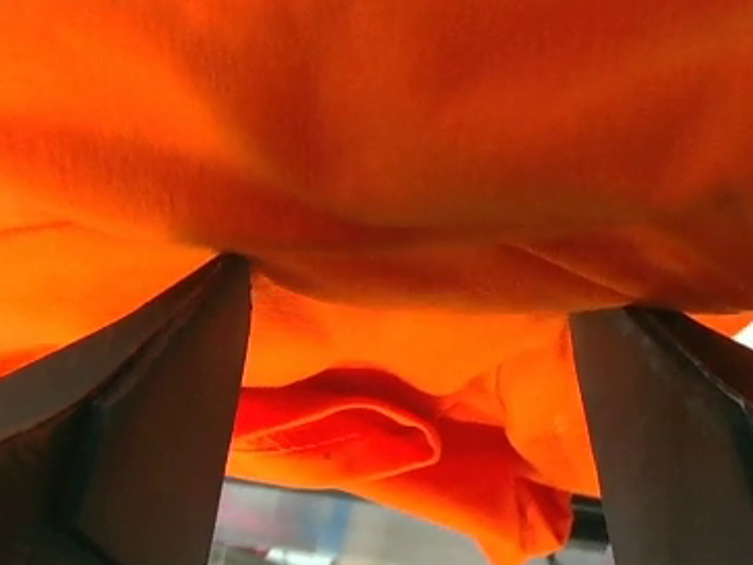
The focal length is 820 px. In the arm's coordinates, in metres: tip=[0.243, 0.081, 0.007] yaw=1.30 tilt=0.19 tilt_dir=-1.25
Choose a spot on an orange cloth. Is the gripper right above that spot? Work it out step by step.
Orange cloth: at (452, 152)
Spot straight below the gripper: (414, 241)
Offset right in the image: about 0.008 m
Offset up in the image: about 0.055 m
Image right, in the arm's axes = (cos(yaw), sin(yaw)) = (cos(1.30), sin(1.30)) = (0.267, 0.964)
Image up, in the arm's axes = (-sin(yaw), cos(yaw)) = (-0.964, 0.267)
Move = offset right * image right + offset up * image up = 0.008 * (0.267, 0.964) + 0.055 * (-0.964, 0.267) = (-0.051, 0.022) m
Goal = tip + move = (0.243, 0.081) + (-0.051, 0.022) = (0.192, 0.103) m
Length of the move = sqrt((-0.051)^2 + 0.022^2) = 0.056 m
Lined up (within 0.02 m)? 0.056 >= 0.02, so no
